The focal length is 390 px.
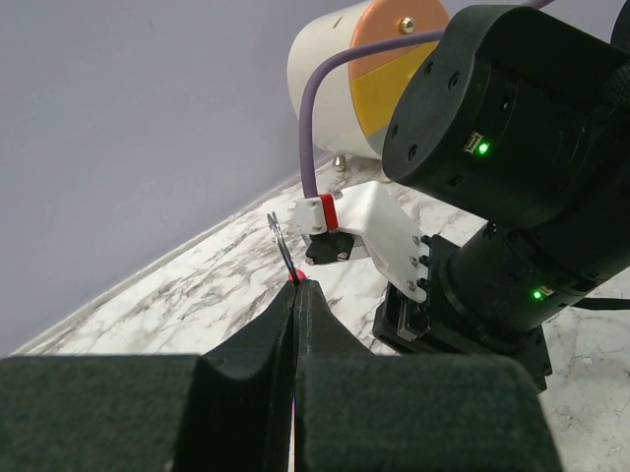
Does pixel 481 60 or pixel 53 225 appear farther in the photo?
pixel 53 225

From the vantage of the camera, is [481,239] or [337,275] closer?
[481,239]

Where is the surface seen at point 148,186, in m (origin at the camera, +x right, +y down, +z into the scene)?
(-0.281, -0.091, 0.633)

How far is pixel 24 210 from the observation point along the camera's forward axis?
54.4cm

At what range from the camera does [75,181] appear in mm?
570

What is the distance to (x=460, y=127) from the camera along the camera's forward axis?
0.12 m

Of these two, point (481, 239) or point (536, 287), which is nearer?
point (536, 287)

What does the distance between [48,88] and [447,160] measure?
0.60m

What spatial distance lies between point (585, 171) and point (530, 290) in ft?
0.21

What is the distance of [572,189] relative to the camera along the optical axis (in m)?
0.14

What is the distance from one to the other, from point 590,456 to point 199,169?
63.3cm

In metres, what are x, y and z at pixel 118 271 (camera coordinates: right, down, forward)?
(-0.336, 0.051, 0.645)

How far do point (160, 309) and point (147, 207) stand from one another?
19.6 centimetres

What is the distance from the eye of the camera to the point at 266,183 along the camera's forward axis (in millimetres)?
759

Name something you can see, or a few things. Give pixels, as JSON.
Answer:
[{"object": "thin silver wire ring", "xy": [280, 243]}]

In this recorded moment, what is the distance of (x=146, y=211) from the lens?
64.3cm

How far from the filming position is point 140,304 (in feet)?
1.84

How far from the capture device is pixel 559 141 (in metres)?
0.13
